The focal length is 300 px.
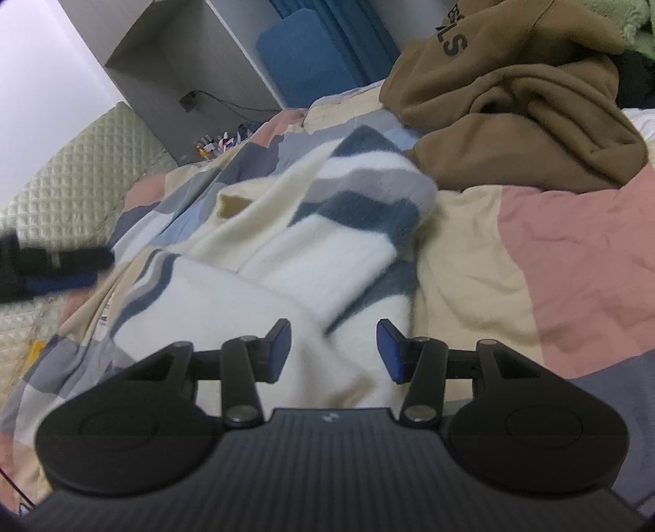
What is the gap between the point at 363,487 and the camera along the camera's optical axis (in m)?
0.037

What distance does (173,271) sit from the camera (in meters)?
0.356

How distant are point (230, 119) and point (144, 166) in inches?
22.99

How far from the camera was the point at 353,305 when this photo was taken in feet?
0.716

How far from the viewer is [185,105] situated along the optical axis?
138.1cm

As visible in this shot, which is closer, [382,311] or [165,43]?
[382,311]

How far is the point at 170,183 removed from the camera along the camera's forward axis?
831 millimetres

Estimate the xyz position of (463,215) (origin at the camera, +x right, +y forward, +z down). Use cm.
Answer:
(11.9, 25.5, -3.4)

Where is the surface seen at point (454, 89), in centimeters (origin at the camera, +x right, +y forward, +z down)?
(15.9, 33.0, -21.2)

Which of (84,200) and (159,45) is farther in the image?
(159,45)

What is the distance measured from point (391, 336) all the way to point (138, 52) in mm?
1809

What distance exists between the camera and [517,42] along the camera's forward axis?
24.5 cm

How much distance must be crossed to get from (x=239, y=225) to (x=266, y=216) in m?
0.040

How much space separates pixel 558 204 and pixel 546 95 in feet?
0.399

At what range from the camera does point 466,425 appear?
0.049m

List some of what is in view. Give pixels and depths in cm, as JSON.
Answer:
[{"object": "patchwork quilt", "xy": [552, 245], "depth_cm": 18.1}, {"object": "padded headboard", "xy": [82, 172], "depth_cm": 84.2}]

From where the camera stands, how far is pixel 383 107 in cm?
56.7

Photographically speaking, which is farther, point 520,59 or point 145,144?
point 145,144
